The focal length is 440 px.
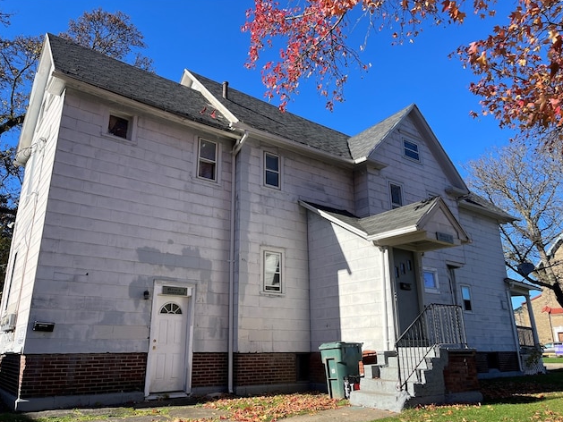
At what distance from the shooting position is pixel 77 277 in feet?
30.9

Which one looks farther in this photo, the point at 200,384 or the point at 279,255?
the point at 279,255

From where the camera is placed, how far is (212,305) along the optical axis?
11.2m

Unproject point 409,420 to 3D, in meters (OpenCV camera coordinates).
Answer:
(2.08, 3.42, 7.11)

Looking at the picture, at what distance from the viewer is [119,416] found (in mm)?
8068

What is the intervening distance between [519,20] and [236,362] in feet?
30.3

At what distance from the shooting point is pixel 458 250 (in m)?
16.8

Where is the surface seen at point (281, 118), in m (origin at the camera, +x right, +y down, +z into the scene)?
(0.00, -3.43, 16.16)

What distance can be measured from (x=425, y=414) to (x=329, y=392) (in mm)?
3067

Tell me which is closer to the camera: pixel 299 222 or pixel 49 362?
pixel 49 362

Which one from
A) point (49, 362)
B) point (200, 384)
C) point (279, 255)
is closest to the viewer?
point (49, 362)

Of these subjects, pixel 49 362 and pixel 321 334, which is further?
pixel 321 334

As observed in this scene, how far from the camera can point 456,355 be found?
9.20m

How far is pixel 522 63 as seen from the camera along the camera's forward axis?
6.74m

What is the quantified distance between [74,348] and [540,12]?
10150 millimetres

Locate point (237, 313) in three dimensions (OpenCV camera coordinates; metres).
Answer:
(-1.13, 2.64, 11.26)

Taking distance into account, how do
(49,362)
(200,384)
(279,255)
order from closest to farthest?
(49,362) → (200,384) → (279,255)

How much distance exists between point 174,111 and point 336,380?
25.9ft

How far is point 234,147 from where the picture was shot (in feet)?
42.1

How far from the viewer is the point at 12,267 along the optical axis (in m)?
12.4

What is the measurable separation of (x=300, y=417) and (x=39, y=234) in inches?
261

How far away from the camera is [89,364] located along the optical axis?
919cm

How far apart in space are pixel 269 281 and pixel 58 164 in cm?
606
